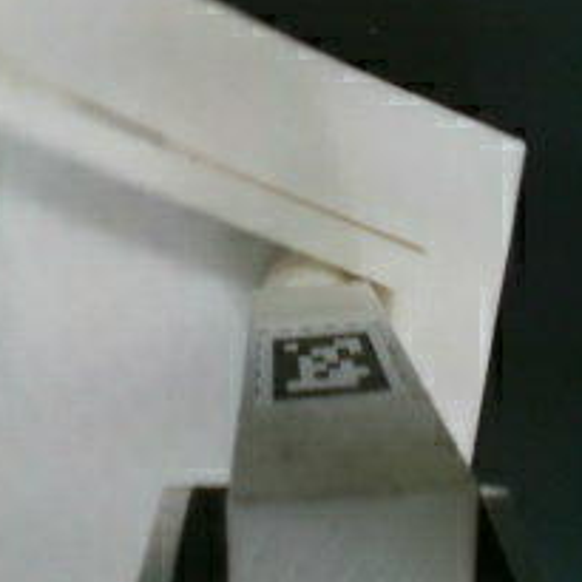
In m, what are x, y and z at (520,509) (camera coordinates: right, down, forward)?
(0.081, 0.043, 0.156)

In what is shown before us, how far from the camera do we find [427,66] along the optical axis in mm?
138

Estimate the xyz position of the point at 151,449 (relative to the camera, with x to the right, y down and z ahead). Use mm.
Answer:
(-46, 30, 152)

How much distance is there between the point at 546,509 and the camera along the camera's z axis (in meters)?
0.156

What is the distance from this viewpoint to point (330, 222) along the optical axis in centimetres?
11.6

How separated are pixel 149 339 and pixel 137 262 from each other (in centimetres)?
1.4

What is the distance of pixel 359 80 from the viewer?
0.367 ft

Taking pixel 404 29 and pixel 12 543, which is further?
pixel 12 543

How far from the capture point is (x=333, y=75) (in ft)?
0.366

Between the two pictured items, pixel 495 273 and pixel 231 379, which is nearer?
pixel 495 273

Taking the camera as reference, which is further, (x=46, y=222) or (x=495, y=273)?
(x=46, y=222)

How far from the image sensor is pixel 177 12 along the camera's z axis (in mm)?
110

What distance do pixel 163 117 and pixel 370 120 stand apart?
5.2 cm

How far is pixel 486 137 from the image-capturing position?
4.48 inches

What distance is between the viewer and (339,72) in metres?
0.112

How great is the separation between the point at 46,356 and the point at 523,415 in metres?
0.159

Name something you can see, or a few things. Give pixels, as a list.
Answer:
- leg (336,438)
